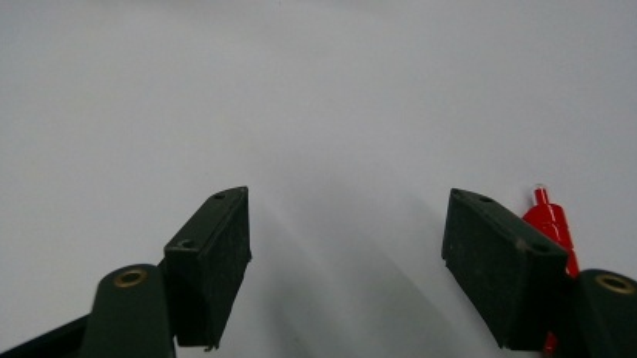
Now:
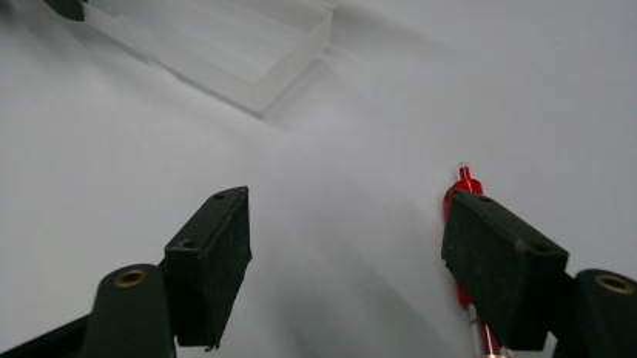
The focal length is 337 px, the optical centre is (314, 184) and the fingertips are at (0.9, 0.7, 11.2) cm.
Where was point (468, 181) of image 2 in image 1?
[548, 206]
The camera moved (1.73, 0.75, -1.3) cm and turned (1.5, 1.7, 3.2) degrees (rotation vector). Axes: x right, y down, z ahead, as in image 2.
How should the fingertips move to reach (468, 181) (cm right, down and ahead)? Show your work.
Same point in image 1: (548, 206)
Lens distortion: small
Corrected for the turn = (548, 206) rotated by (-1.5, -1.7, -3.2) degrees = (535, 202)
Shift in x = 535 - 468 = 67 px
Pixels from centre = 535 - 314 = 221 px
Depth = (focal length * move right - pixels from centre * move ahead) / shift = (337 * 1.73 - 221 * (-1.3)) / 67 = (583.01 - (-287.3)) / 67 = 870.31 / 67 = 13.0 cm
Right of the camera = (x - centre x) * depth / focal length = (468 - 314) * 13.0 / 337 = 5.9 cm
Down from the camera = (y - centre y) * depth / focal length = (181 - 184) * 13.0 / 337 = -0.1 cm
Offset = (right, down, depth) - fingertips = (5.9, -0.1, 13.0) - (0.9, 0.7, 11.2) = (5.0, -0.8, 1.8) cm
Between the fingers? no
